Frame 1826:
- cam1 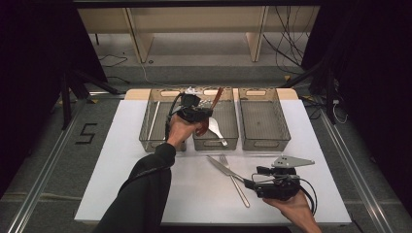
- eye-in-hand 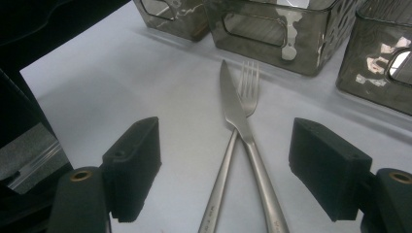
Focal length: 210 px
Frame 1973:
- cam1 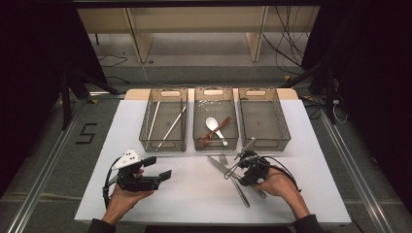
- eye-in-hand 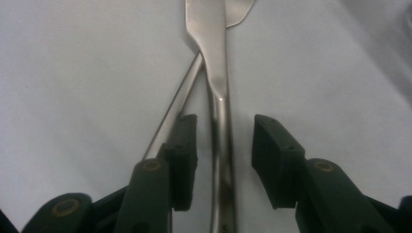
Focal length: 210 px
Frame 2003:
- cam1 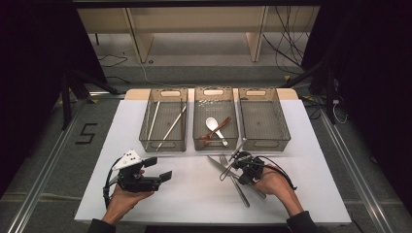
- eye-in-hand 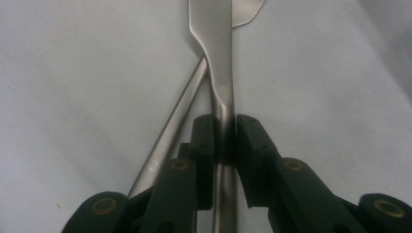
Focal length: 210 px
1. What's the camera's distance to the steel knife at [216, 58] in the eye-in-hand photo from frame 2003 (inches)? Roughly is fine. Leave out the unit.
3
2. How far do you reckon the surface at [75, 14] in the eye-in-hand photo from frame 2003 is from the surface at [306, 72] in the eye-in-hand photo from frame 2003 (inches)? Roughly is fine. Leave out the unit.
5
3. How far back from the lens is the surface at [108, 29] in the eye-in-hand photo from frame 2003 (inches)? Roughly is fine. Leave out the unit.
4
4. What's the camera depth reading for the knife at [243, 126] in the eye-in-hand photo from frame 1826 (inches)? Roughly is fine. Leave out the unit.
8
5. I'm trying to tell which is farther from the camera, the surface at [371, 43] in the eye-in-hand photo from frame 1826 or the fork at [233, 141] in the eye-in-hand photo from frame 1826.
fork at [233, 141] in the eye-in-hand photo from frame 1826
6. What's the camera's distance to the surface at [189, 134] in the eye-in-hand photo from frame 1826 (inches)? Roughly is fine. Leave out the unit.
9
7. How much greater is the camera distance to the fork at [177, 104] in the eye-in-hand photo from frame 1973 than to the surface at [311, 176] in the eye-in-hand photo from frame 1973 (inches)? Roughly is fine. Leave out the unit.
2
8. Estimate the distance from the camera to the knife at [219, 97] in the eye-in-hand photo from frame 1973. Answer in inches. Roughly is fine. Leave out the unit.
4
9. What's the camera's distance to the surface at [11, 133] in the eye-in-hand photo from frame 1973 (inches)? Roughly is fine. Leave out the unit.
5
